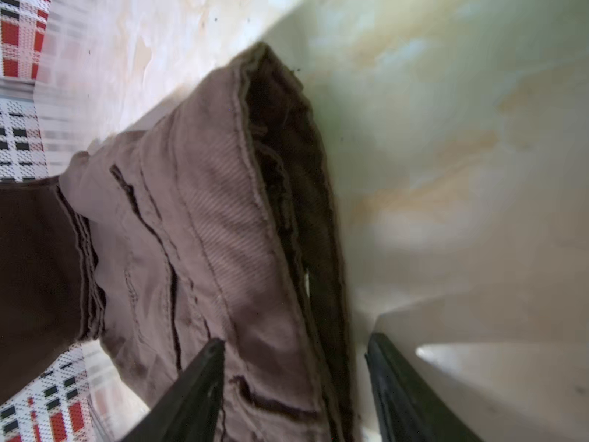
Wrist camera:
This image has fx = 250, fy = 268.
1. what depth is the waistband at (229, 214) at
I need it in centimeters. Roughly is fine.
9
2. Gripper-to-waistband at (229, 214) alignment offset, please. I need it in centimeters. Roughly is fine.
2 left / 5 up
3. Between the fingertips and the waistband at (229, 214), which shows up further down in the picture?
the fingertips
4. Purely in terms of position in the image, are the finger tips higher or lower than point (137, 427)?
higher
